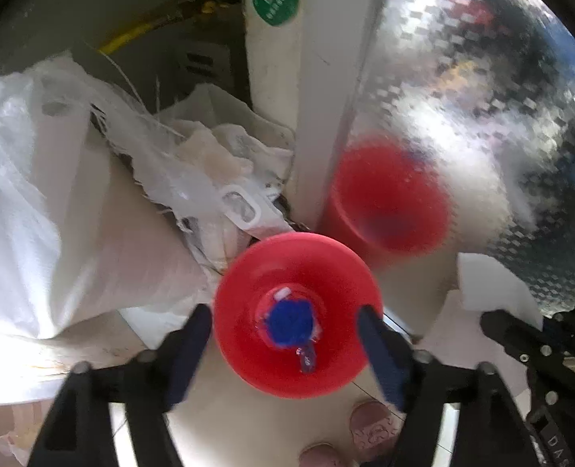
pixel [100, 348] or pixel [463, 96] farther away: Pixel [100, 348].
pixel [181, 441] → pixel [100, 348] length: 15.3 inches.
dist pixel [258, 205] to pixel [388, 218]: 6.8 inches.
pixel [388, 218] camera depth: 9.3 inches.
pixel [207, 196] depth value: 10.3 inches.
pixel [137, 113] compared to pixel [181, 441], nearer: Pixel [137, 113].
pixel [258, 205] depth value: 13.1 inches.
